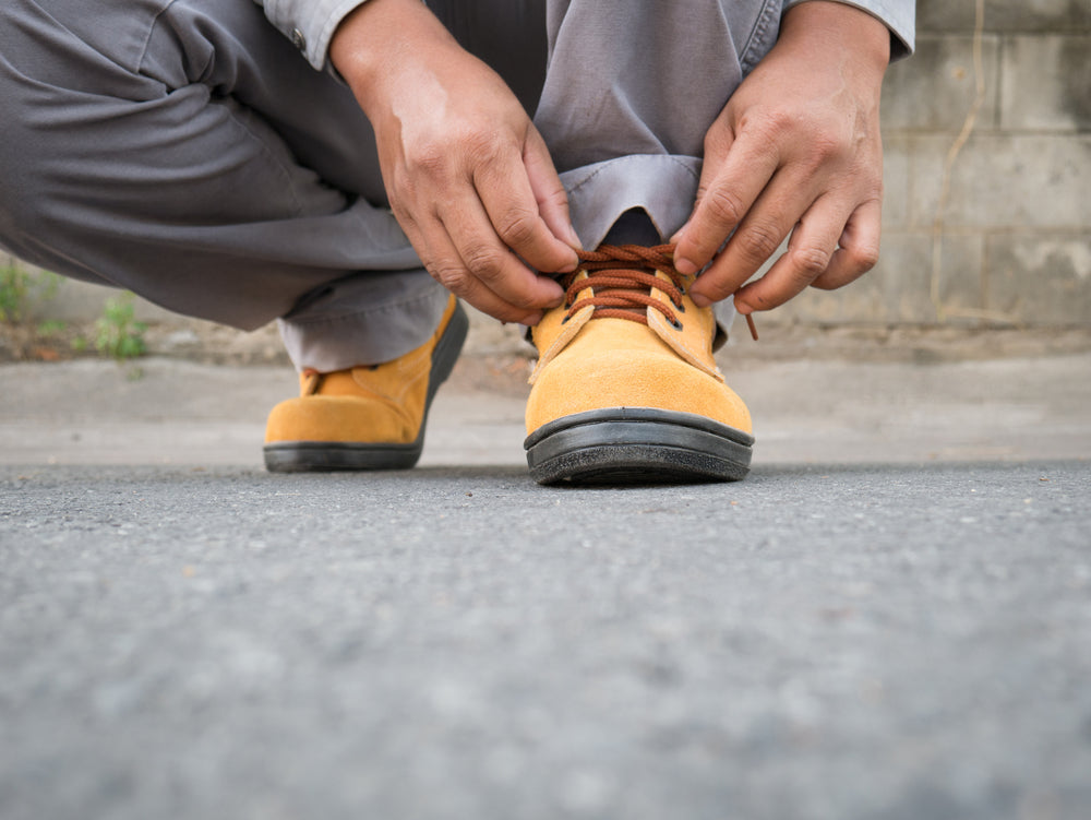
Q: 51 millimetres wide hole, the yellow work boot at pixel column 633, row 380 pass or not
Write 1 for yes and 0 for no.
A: 0
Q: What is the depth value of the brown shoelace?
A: 592 millimetres
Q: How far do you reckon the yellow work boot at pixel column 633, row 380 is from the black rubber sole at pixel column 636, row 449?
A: 33 millimetres
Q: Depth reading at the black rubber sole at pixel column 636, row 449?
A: 523 millimetres
